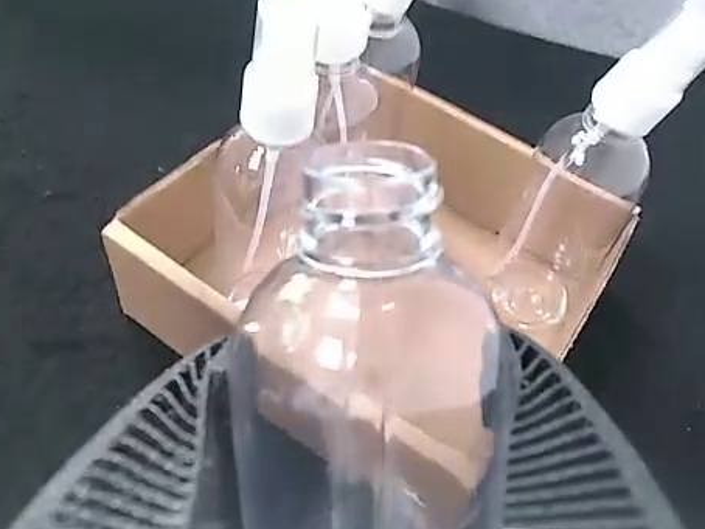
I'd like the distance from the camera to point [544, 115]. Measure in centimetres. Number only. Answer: 38.1
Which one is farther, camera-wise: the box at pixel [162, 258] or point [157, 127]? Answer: point [157, 127]
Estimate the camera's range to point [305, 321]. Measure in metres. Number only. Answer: 0.101
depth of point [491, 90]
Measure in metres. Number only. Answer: 0.390
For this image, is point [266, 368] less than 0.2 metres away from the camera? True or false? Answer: True
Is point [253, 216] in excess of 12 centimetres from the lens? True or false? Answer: True
